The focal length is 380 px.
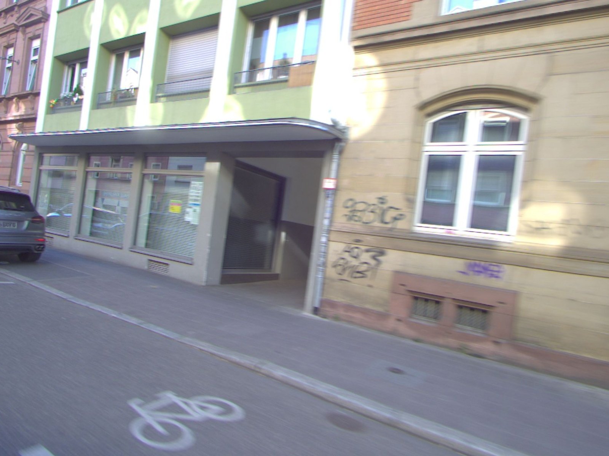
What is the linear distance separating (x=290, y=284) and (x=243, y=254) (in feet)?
15.3

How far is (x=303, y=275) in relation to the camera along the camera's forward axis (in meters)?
12.4

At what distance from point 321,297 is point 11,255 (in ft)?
22.8

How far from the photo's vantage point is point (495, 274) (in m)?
5.61

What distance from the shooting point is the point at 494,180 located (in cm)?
643

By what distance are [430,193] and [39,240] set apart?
8.54 m

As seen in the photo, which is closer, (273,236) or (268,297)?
(268,297)

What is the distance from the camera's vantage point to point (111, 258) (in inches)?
423

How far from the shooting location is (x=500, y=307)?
5.48 meters

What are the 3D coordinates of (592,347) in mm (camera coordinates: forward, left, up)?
(4923, -3847, -1540)

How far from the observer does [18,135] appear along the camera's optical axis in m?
12.3

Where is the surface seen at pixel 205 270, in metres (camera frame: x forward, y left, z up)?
(8.80, 2.32, -0.95)

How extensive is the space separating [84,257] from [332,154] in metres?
8.31

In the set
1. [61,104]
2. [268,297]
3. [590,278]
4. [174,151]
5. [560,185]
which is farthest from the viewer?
[61,104]

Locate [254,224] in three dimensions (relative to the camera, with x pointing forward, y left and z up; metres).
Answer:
(15.30, 2.02, 0.15)

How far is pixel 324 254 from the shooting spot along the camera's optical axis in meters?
7.16

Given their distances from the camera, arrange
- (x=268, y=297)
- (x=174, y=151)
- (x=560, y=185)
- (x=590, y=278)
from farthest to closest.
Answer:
(x=174, y=151) → (x=268, y=297) → (x=560, y=185) → (x=590, y=278)

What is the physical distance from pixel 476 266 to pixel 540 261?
85 cm

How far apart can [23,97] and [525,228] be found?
57.0 ft

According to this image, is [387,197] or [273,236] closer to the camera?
[387,197]

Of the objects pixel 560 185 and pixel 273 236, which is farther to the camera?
pixel 273 236

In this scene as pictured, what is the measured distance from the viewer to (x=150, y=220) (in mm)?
10747

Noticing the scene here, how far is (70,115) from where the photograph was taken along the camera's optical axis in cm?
1253
